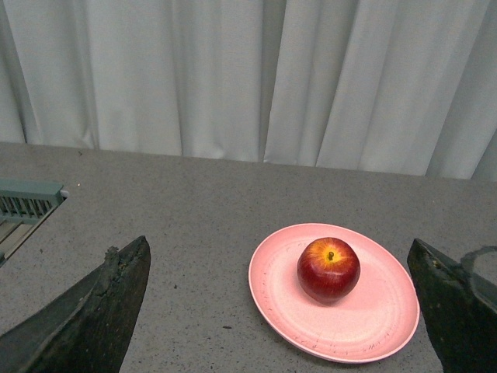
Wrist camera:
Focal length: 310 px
**find the forward offset of the apple at (328, 266) from the fingertips along the gripper's pointing direction
Tell me briefly.**
21 cm in the pointing direction.

**Q: how far are the fingertips from the plate at (371, 322)? Tell me briefly.**
36 cm from the fingertips.

**Which way to the apple at (328, 266) from the tool tip, left or right? Tell me briefly.**
Right, no doubt.

**To aim the TCP right at the apple at (328, 266), is that up or down in the image? Tell me briefly.**
Nudge it down.

